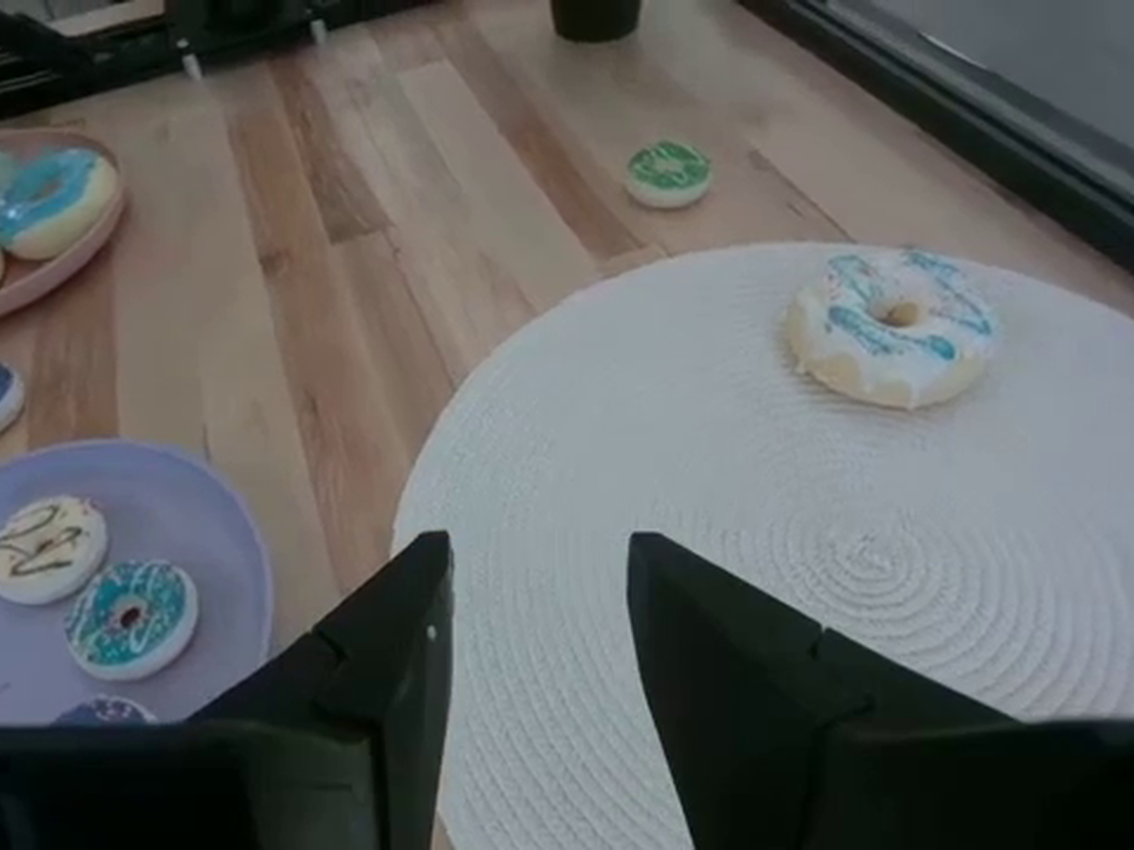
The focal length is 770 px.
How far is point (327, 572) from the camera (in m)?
0.315
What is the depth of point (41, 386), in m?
0.408
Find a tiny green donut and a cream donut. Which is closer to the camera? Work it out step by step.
Tiny green donut: pixel (667, 166), depth ≈ 44.6 cm
Cream donut: pixel (894, 331), depth ≈ 32.0 cm
Comparison: 32.0 < 44.6
Closer: cream donut
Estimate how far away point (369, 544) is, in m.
0.322
